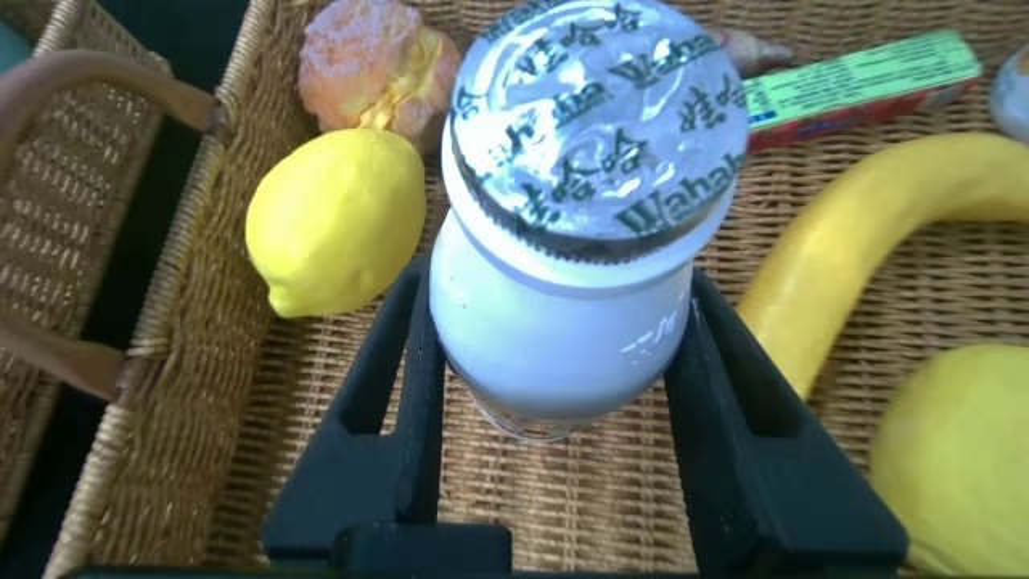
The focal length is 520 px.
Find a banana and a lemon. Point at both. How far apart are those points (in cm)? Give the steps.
Banana: pixel (852, 240), depth ≈ 19.4 cm
Lemon: pixel (335, 217), depth ≈ 19.3 cm
Gap across the image ≈ 19.3 cm
Depth gap = 19.4 − 19.3 = 0.1 cm
Total distance = √(gap across the image² + depth gap²) = √(19.3² + 0.1²) = 19.3 cm
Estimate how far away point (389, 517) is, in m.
0.08
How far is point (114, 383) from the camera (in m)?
0.17
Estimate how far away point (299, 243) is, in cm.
19.1
